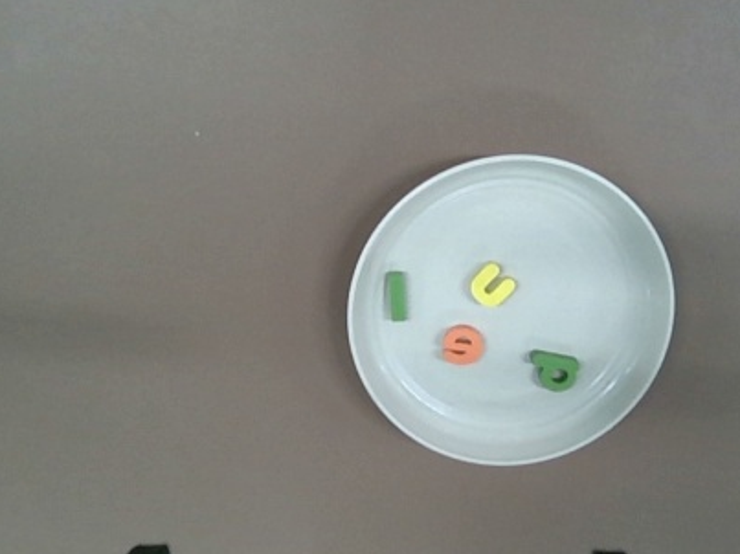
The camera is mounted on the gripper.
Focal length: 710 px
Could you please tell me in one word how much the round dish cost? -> Unknown
distance from camera to the point at (399, 248)? -> 431 mm
I want to know how far the beige plate at pixel (577, 250) is from the point at (399, 248). -> 109 mm
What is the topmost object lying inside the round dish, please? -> A yellow letter U
Give me the depth of the beige plate at pixel (577, 250). -> 428 mm
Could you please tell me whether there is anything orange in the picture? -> Yes, there is.
Please report the distance between the lens and the point at (693, 435). -> 462 mm
